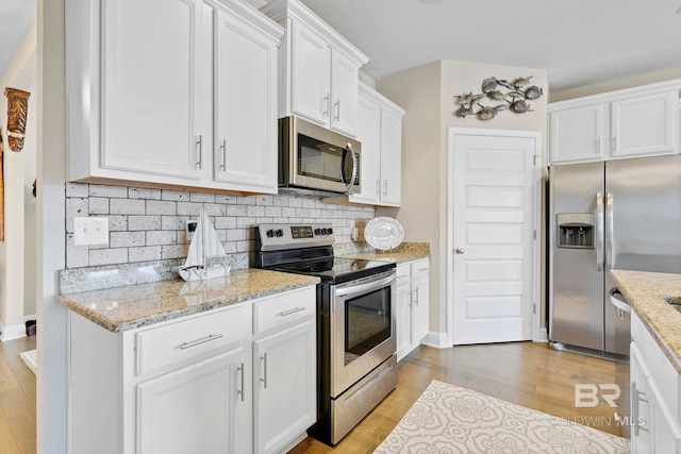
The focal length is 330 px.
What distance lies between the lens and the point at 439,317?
315 cm

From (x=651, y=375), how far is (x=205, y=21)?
2145 millimetres

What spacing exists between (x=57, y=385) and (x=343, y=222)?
2.19 m

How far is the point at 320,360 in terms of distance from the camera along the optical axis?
174 centimetres

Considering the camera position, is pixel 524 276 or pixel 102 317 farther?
pixel 524 276

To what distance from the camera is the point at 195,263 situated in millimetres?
1578

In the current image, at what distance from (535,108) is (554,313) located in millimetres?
1956

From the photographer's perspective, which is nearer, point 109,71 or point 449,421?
point 109,71

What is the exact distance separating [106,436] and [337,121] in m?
1.99

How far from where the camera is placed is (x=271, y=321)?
146cm

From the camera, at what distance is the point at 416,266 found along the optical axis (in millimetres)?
2877

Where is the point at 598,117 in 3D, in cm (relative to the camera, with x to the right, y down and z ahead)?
(248, -105, 321)

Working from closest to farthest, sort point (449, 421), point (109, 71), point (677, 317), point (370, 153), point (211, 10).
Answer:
point (677, 317) → point (109, 71) → point (211, 10) → point (449, 421) → point (370, 153)

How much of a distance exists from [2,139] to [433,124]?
4.29 meters

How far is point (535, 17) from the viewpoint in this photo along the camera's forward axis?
8.23 feet

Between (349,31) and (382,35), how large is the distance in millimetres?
279

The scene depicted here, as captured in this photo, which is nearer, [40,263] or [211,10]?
[40,263]

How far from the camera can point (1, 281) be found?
3.40m

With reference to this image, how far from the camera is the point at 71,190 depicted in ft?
4.51

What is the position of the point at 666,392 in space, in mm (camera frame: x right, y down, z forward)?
(823, 419, 842)

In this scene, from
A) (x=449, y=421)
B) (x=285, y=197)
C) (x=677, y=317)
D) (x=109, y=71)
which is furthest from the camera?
(x=285, y=197)

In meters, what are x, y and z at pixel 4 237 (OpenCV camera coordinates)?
(-3.27, 0.10, 3.26)

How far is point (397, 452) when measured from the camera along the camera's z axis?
1676 mm
